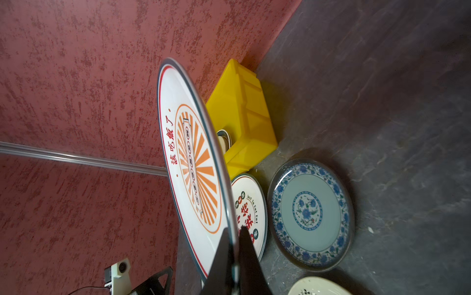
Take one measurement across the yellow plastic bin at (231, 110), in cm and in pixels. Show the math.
Actual size ≈ 25.0 cm
Edge pixels: (224, 69), (256, 164)
Size in pixels = √((256 − 224)² + (164 − 69)²) = 100 px
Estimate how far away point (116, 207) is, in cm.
80.9
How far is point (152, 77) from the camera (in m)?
0.53
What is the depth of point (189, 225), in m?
0.19
